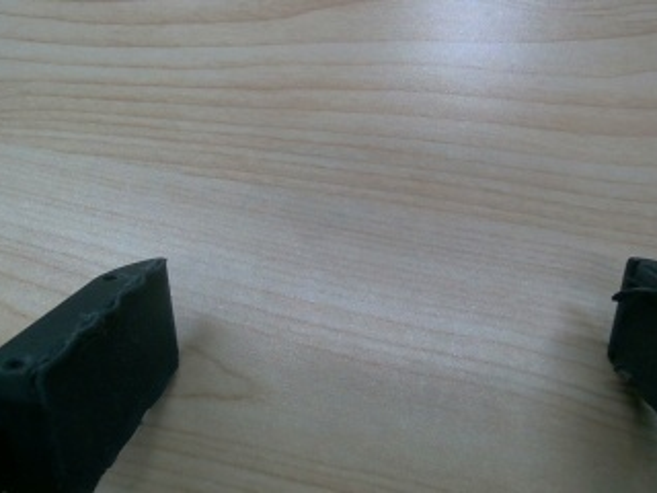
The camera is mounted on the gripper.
Q1. Please compute the straight-line distance between the spot at (208,339) and the spot at (565,134). (in millimeters) Use a full sentence.
A1. The segment joining the spot at (208,339) and the spot at (565,134) has a length of 128 millimeters.

Q2. Please compute the straight-line distance between the spot at (81,337) and the spot at (469,218). (in millimeters) Use a full sentence.
A2. The segment joining the spot at (81,337) and the spot at (469,218) has a length of 104 millimeters.

Q3. Please compute the straight-line distance between the spot at (214,120) and the spot at (501,469). (in millimeters) Use a full sentence.
A3. The segment joining the spot at (214,120) and the spot at (501,469) has a length of 137 millimeters.

Q4. What's the distance to the spot at (469,218) from the camera position, in millimeters? Use a full sentence.
A4. From the lens, the spot at (469,218) is about 132 millimeters away.

